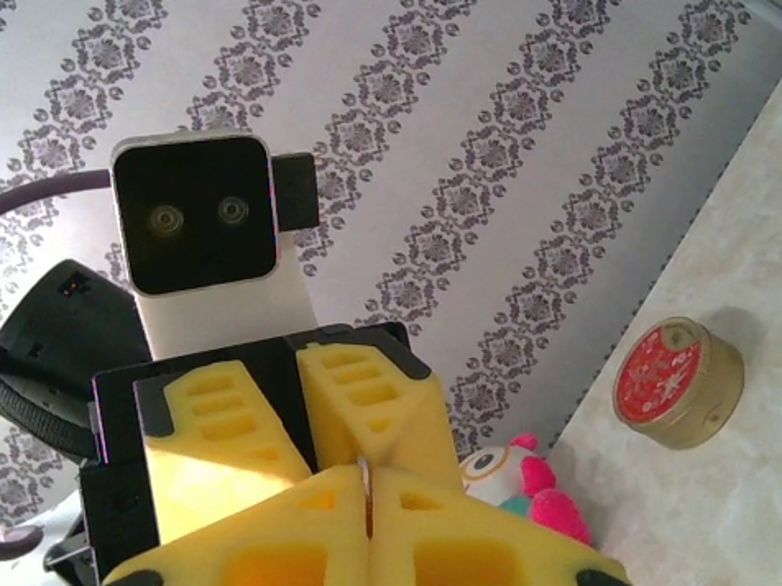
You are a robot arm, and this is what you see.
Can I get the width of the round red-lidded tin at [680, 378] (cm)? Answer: 9.4 cm.
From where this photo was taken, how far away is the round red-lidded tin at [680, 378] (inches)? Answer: 18.8 in.
